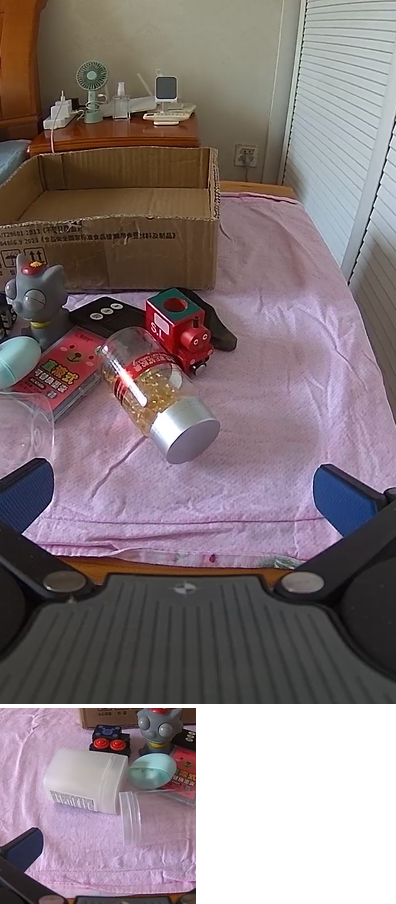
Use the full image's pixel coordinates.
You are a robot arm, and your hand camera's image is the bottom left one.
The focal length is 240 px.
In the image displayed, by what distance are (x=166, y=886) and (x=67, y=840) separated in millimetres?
109

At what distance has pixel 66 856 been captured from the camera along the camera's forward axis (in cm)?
23.9

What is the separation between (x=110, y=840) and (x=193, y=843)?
3.36 inches

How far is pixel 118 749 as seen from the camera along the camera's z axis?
286 millimetres

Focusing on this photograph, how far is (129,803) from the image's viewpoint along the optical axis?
210 mm

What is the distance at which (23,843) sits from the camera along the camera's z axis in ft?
0.397

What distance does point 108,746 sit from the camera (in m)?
0.290

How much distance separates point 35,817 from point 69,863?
7.1 centimetres

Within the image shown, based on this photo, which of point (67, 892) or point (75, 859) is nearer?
point (67, 892)

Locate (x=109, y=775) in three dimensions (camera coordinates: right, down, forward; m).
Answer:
(0.011, -0.030, 0.244)

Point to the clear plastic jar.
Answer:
[166, 813]

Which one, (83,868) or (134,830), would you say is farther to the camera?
(83,868)

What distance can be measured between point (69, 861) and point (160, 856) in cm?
9.0

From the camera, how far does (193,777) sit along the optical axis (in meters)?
0.271

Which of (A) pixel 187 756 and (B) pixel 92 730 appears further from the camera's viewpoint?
(B) pixel 92 730

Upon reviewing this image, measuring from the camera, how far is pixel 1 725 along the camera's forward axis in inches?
14.99

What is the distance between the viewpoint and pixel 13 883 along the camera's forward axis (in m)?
0.073

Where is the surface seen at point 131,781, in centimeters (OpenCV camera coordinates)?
(3.8, -2.7, 27.3)
